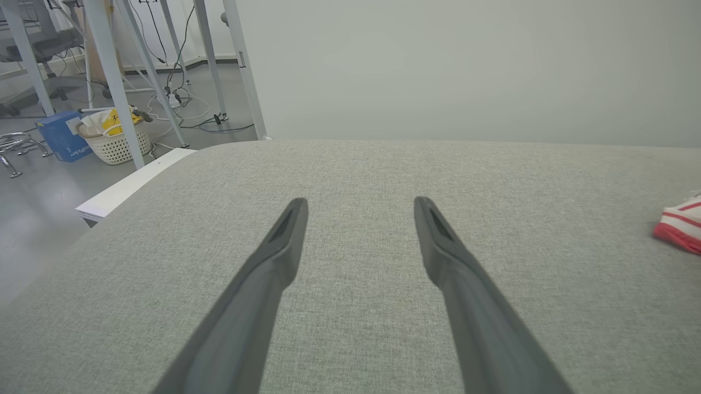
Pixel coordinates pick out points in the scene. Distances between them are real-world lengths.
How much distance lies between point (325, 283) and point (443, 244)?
14.7cm

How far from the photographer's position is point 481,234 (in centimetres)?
23.8

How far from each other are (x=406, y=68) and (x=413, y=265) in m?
0.481

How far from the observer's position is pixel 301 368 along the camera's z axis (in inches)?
6.50

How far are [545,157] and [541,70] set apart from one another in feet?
0.953

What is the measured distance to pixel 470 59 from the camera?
0.538 metres

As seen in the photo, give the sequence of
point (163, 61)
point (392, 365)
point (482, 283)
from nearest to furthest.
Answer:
1. point (482, 283)
2. point (392, 365)
3. point (163, 61)

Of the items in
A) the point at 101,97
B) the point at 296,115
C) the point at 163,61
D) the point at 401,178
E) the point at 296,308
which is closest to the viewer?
the point at 296,308

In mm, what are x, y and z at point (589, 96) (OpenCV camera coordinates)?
(501, -194, 539)

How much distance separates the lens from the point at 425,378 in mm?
157

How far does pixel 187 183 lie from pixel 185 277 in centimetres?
16.9

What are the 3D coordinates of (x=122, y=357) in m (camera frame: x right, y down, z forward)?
(-0.155, 0.116, 0.173)

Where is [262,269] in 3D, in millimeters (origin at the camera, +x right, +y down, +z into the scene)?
(-23, 22, 71)

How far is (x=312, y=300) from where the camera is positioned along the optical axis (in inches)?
7.81

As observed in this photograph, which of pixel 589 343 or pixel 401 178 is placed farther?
pixel 401 178

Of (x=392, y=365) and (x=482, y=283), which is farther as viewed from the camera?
(x=392, y=365)

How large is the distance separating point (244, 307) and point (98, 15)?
3.631 ft

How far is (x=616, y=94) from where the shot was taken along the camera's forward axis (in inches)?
20.82

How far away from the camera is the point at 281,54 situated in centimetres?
59.4

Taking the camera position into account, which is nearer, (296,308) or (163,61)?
(296,308)

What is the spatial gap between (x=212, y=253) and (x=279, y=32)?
51.3 centimetres

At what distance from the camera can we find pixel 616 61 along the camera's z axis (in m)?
0.493

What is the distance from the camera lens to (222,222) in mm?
273
